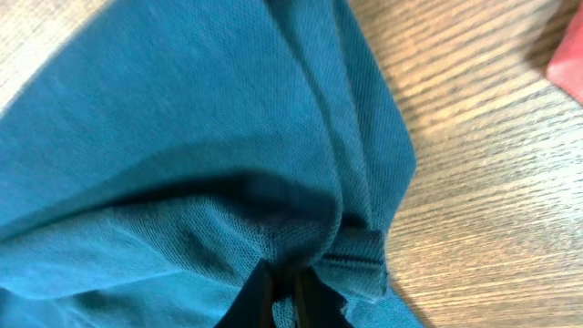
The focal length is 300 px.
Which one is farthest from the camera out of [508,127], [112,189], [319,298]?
[112,189]

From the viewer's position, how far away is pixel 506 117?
9.9cm

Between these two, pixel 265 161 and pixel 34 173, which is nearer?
pixel 265 161

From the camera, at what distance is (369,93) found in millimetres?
102

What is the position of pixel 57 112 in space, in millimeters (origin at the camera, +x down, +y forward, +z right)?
(-23, 134, -106)

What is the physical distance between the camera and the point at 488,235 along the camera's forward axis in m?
0.116

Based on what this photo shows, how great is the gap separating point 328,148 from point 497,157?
6.0cm

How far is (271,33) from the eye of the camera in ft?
0.323

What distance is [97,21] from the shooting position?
114 millimetres

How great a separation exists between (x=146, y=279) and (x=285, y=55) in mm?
147

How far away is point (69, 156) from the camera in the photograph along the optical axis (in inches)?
5.66

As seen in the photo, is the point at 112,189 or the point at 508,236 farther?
the point at 112,189

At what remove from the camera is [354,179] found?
11.1 centimetres

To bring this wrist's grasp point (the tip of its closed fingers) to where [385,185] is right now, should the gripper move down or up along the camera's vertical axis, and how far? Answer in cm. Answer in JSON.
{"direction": "up", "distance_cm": 2.6}

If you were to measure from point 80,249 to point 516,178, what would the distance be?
205 millimetres

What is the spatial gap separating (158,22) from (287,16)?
0.048 m

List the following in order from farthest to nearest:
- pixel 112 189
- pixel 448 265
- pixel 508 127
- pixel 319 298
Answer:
pixel 112 189 → pixel 448 265 → pixel 508 127 → pixel 319 298

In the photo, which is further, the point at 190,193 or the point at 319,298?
the point at 190,193

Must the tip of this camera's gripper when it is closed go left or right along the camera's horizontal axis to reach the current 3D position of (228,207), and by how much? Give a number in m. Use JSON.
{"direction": "left", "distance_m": 0.025}

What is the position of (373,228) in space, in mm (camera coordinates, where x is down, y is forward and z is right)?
(26, 117, 34)

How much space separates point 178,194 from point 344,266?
81mm

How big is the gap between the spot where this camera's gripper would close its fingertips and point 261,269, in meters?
0.017

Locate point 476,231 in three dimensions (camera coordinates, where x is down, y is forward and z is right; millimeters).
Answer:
(27, 117, 75)

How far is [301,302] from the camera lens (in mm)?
66

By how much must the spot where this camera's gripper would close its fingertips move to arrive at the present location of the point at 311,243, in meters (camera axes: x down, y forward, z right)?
(-0.007, 0.009, 0.008)

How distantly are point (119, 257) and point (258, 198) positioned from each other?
86 millimetres

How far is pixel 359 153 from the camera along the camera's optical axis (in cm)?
10.8
